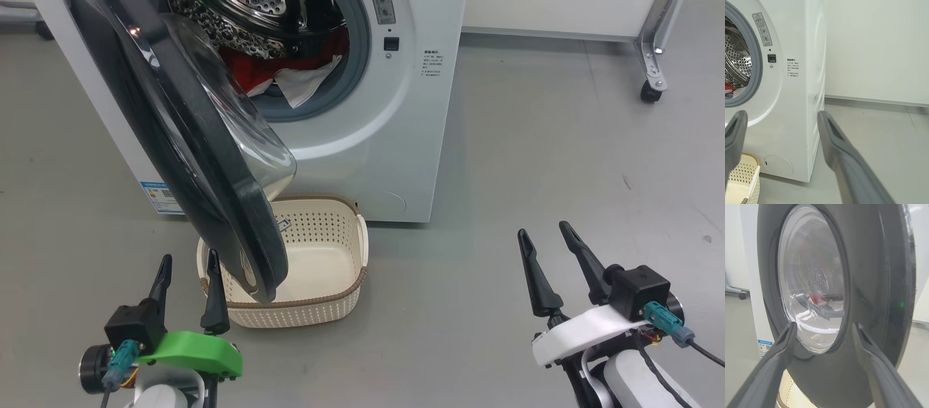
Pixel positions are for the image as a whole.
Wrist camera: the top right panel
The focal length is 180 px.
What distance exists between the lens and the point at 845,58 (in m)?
0.983

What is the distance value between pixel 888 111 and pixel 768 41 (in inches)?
34.69

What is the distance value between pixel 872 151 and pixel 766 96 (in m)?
0.535

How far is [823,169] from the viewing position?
697 millimetres

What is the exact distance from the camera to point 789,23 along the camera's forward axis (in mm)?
384

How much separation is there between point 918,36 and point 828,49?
1.251 ft

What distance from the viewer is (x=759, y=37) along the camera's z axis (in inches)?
16.40

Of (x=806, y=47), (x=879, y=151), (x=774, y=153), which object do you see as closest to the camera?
(x=806, y=47)

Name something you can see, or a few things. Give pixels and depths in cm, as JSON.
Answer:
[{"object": "basket", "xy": [738, 187], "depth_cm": 56.5}]

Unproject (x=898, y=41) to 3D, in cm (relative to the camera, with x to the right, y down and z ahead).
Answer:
(30.5, -26.8, 93.7)

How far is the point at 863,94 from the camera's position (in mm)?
1072

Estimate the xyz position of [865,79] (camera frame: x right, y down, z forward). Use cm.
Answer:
(18.6, -11.4, 103.0)

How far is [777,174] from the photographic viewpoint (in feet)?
1.977

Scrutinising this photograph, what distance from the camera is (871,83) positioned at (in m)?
1.040

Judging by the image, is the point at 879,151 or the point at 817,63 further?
the point at 879,151

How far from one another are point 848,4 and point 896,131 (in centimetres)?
62.4

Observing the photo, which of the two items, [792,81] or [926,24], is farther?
[926,24]

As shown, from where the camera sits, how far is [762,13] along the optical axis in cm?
38.5
